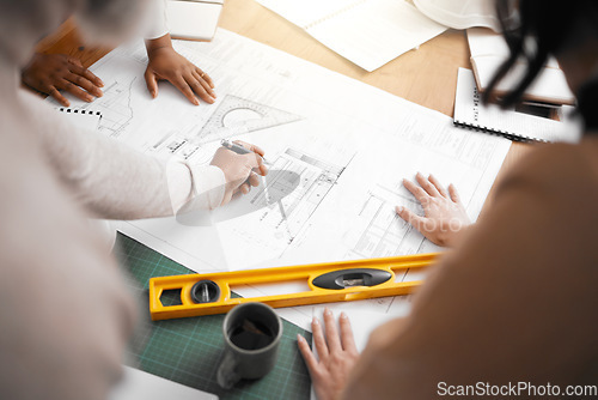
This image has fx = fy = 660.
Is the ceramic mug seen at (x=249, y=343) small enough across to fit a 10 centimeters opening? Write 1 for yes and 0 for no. 1
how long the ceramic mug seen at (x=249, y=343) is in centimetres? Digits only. 11.7
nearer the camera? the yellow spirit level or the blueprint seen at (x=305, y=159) yellow spirit level
